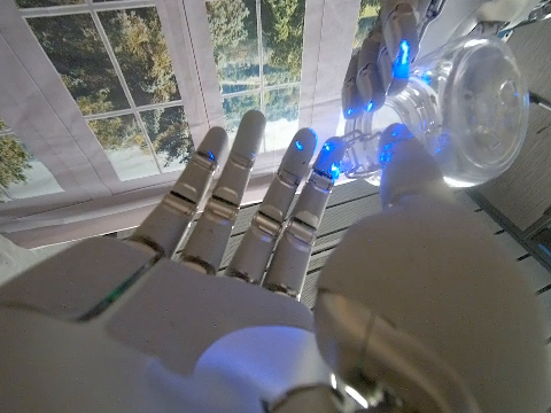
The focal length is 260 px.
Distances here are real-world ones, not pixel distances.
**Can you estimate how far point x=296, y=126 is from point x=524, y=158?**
Close to 161 centimeters.

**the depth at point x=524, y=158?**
Depth: 156 centimeters.

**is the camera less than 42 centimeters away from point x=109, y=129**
No.

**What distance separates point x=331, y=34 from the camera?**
It's 68 centimeters away.

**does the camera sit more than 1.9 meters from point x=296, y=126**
No.

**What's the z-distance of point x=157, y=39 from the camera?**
Point x=157, y=39 sits about 57 centimeters away.

